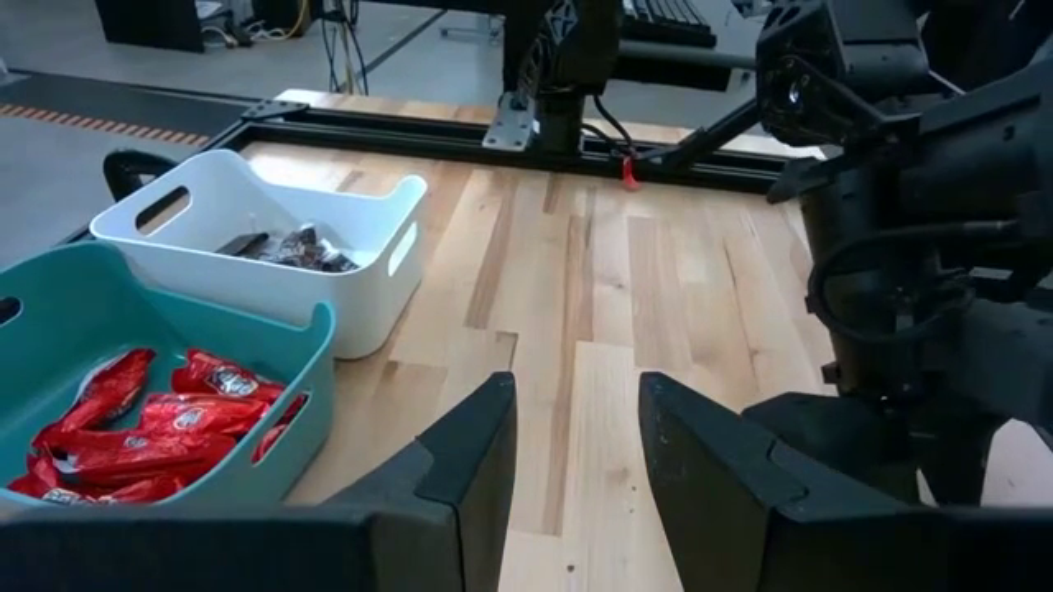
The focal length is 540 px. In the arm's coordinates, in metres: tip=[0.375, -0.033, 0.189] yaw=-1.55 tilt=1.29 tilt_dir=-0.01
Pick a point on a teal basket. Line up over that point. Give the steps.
Teal basket: at (89, 314)
Spot straight below the gripper: below the image
Offset right in the image: about -0.281 m
Offset up in the image: about 0.190 m
Image right, in the arm's axes = (cos(yaw), sin(yaw)) = (cos(-1.55), sin(-1.55)) = (0.021, -1.000)
Image up, in the arm's axes = (-sin(yaw), cos(yaw)) = (1.000, 0.021)
Move = offset right * image right + offset up * image up = -0.281 * (0.021, -1.000) + 0.190 * (1.000, 0.021) = (0.184, 0.285) m
New position = tip + move = (0.375, -0.033) + (0.184, 0.285) = (0.559, 0.252) m
Length of the move = sqrt(0.184^2 + 0.285^2) = 0.339 m
Lined up before the move (within 0.02 m)? 0.339 >= 0.02, so no
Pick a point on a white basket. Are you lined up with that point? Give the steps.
White basket: at (239, 206)
Spot straight below the gripper: below the image
Offset right in the image: about -0.247 m
Offset up in the image: about 0.334 m
Image right, in the arm's axes = (cos(yaw), sin(yaw)) = (cos(-1.55), sin(-1.55)) = (0.021, -1.000)
Image up, in the arm's axes = (-sin(yaw), cos(yaw)) = (1.000, 0.021)
Move = offset right * image right + offset up * image up = -0.247 * (0.021, -1.000) + 0.334 * (1.000, 0.021) = (0.329, 0.254) m
New position = tip + move = (0.375, -0.033) + (0.329, 0.254) = (0.704, 0.221) m
Length of the move = sqrt(0.329^2 + 0.254^2) = 0.416 m
Lined up (within 0.02 m)? 0.416 >= 0.02, so no
